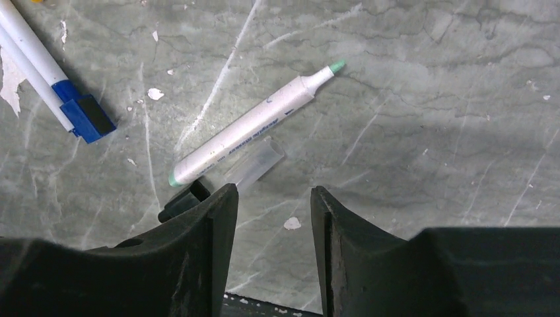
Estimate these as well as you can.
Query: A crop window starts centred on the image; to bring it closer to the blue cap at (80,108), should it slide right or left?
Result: left
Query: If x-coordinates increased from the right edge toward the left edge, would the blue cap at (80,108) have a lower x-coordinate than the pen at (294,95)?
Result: no
